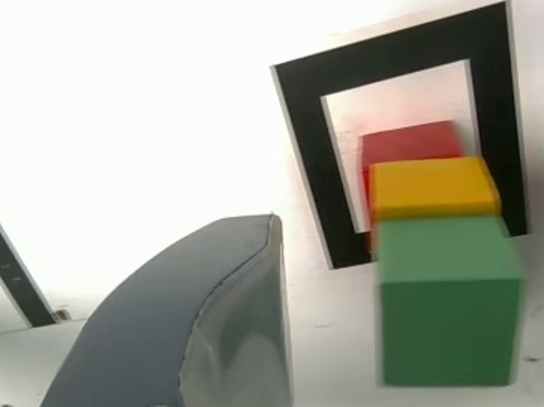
### Teleop here, how wide is the green cube located at <450, 273> so I can set the jaws?
The green cube located at <450, 273> is approximately 1.5 in in width.

### hey which is further back, the yellow cube located at <423, 187> or the green cube located at <450, 273>
Comparing the yellow cube located at <423, 187> with the green cube located at <450, 273>, the object at greater depth is the yellow cube.

